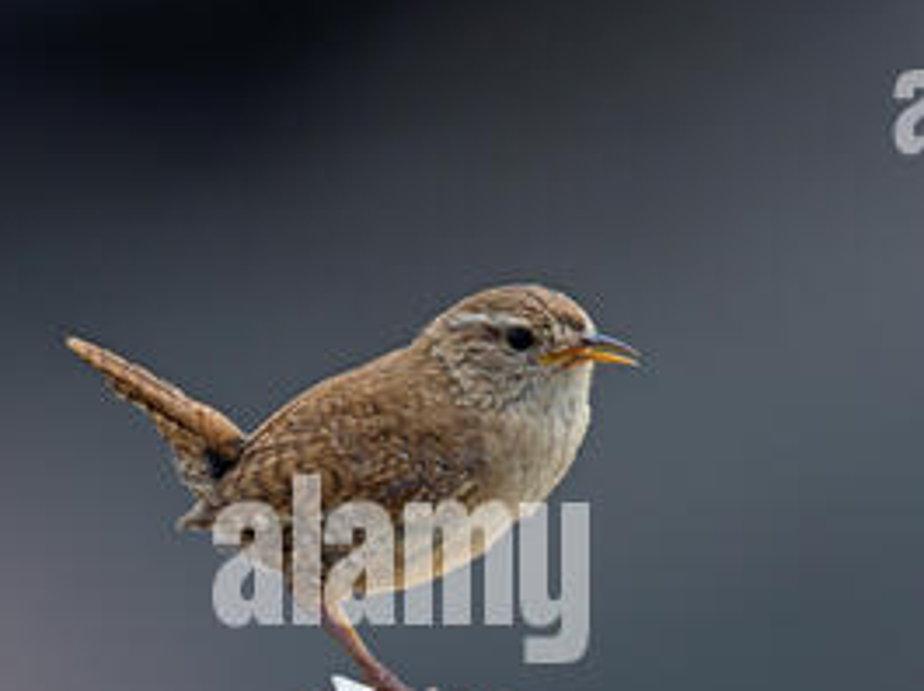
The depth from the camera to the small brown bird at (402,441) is 37.8 centimeters.
